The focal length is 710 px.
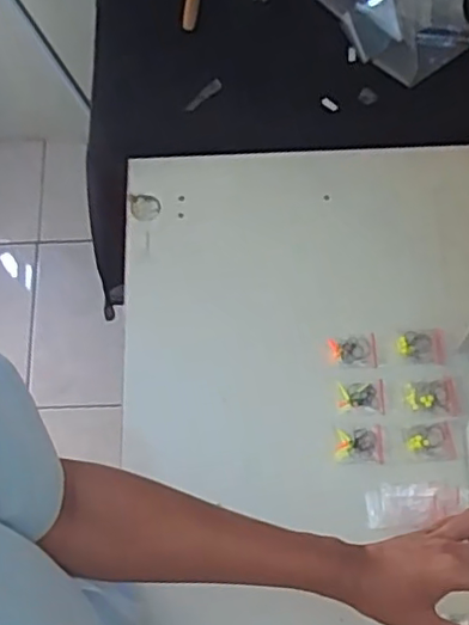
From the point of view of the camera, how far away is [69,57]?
1553 millimetres

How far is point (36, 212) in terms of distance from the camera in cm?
162.4

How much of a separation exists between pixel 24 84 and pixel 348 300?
3.415 feet

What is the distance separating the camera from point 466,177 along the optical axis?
85.5cm

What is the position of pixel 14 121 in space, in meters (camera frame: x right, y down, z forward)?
(-0.477, -0.404, 1.654)

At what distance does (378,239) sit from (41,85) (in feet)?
3.263

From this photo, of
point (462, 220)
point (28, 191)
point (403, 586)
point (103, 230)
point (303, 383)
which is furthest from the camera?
point (28, 191)

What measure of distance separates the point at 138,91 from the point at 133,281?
235 millimetres

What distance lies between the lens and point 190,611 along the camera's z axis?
64.0cm

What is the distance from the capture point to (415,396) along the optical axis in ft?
2.416

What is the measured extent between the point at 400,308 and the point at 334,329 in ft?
0.244

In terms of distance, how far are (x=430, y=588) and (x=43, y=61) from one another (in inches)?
51.97

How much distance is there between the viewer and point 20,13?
141.3 cm

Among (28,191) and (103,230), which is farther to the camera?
(28,191)

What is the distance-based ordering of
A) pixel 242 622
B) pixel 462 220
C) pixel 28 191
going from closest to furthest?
pixel 242 622 → pixel 462 220 → pixel 28 191

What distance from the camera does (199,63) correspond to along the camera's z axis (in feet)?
3.032

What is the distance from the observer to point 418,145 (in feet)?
2.886

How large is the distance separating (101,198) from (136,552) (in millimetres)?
617

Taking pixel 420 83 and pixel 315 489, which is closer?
pixel 315 489

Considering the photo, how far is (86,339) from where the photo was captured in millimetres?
1571

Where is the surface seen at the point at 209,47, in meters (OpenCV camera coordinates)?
(-0.029, -0.314, 0.933)

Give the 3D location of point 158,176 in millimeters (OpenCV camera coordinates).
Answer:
(-88, -154, 875)
